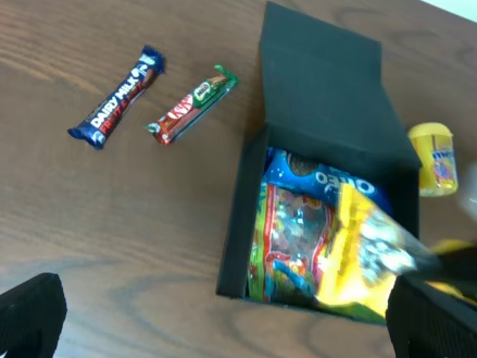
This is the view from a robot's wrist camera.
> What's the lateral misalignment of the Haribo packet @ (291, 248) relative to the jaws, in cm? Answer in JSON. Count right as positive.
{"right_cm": 7.7}
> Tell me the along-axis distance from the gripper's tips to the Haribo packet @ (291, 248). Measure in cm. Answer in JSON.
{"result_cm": 24.6}
